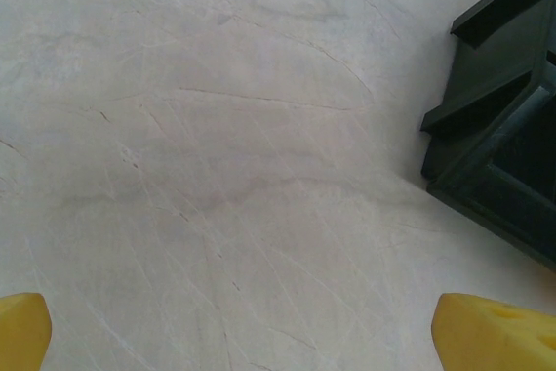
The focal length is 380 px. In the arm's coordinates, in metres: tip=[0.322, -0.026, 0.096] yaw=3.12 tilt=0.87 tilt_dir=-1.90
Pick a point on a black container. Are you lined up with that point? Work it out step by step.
Black container: at (490, 164)
Going straight down, the gripper lands at: (178, 316)
Error right in the picture ≈ 0.132 m
Error up in the picture ≈ 0.065 m
Picture right, in the arm's axes = (cos(yaw), sin(yaw)) = (cos(3.12), sin(3.12)) = (-1.000, 0.022)
Picture up, in the arm's axes = (-sin(yaw), cos(yaw)) = (-0.022, -1.000)
Move = error right * picture right + error up * picture up = 0.132 * (-1.000, 0.022) + 0.065 * (-0.022, -1.000) = (-0.133, -0.062) m
Goal = tip + move = (0.322, -0.026) + (-0.133, -0.062) = (0.189, -0.088) m
Distance to move = sqrt((-0.133)^2 + (-0.062)^2) = 0.147 m
Lined up (within 0.02 m)? 0.147 >= 0.02, so no
